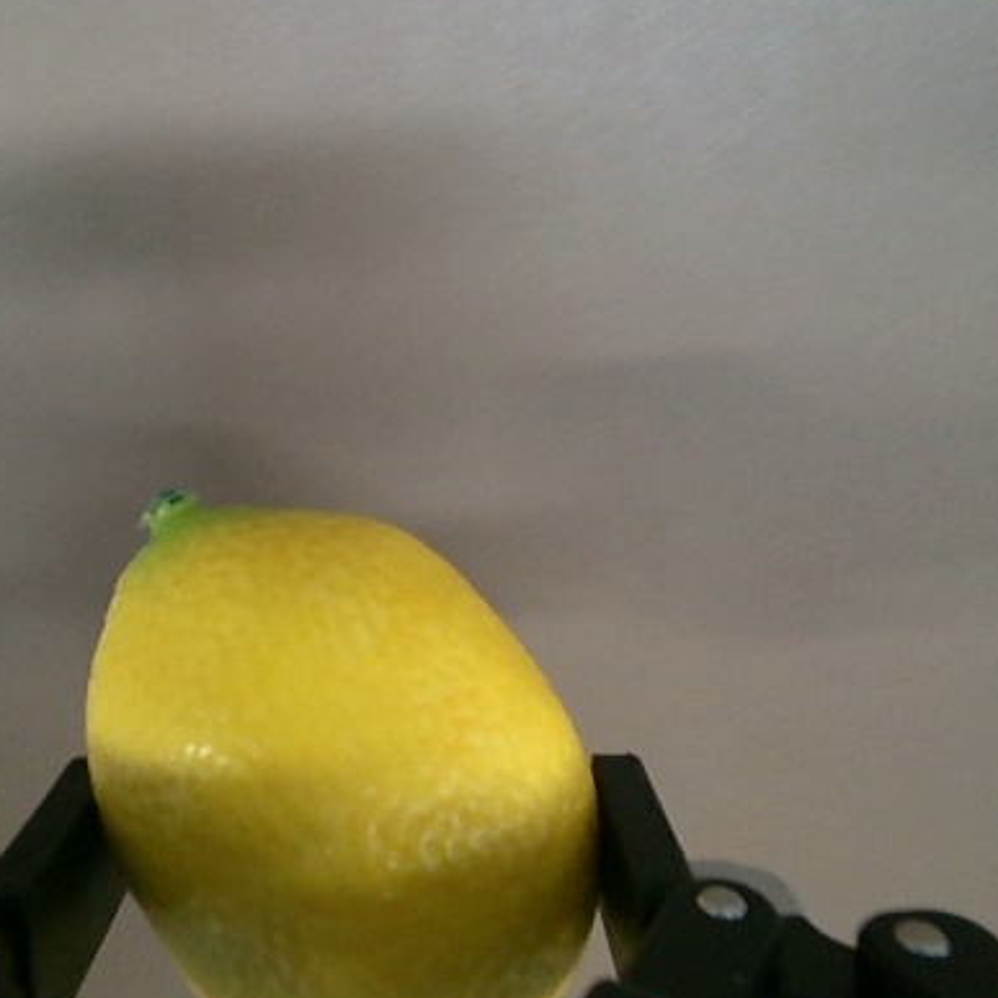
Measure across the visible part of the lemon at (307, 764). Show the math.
Real size ≈ 6.2 cm
Opposite edges: (91, 764), (586, 764)
Size in pixels = 586 - 91 = 495 px
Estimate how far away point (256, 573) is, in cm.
12.6
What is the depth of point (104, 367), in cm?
21.5
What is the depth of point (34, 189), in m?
0.20
